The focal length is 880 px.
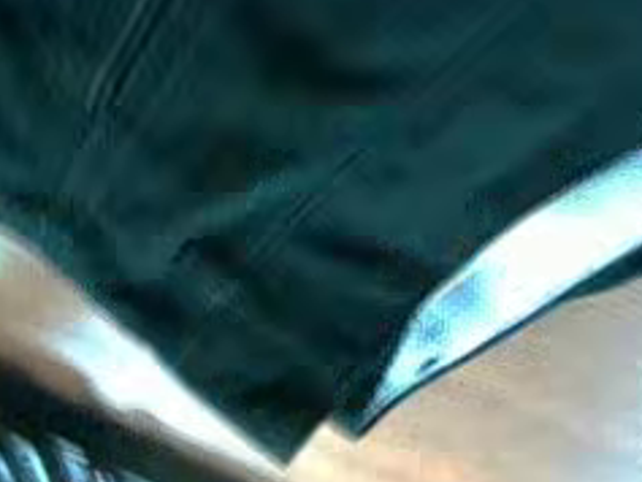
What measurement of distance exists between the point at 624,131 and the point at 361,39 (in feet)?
0.222

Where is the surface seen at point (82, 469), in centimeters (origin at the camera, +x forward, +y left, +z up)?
(44.9, 11.9, -11.5)

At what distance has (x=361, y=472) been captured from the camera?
0.364m

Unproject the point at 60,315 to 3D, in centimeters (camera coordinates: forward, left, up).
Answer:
(39.9, 11.5, -3.3)

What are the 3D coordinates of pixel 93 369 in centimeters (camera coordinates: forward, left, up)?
(42.1, 10.7, -6.1)

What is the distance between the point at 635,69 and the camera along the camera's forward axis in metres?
0.185

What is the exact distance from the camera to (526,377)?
27.5 centimetres

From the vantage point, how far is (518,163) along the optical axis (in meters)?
0.210

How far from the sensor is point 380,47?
8.45 inches

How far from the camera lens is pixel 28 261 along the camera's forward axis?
0.381m

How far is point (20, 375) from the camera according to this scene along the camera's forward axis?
1.537 ft

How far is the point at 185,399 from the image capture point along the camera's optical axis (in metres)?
0.396

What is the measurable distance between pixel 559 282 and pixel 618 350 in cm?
4.7

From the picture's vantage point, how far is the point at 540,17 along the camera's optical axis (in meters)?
0.191
